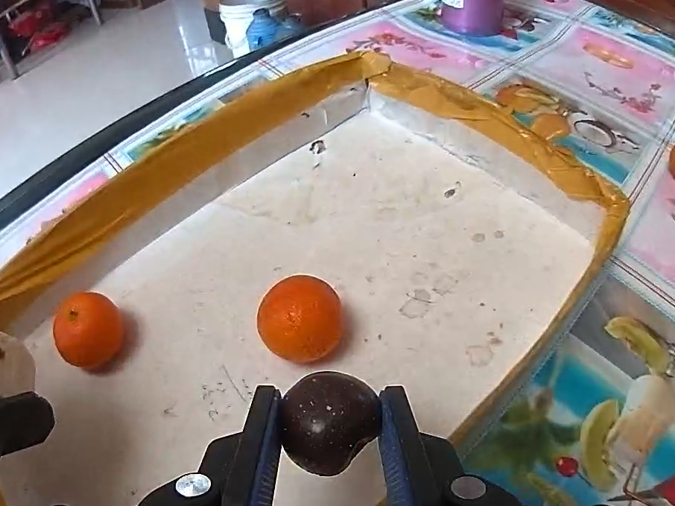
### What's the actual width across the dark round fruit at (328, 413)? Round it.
3 cm

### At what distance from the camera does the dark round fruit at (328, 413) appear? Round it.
11 cm

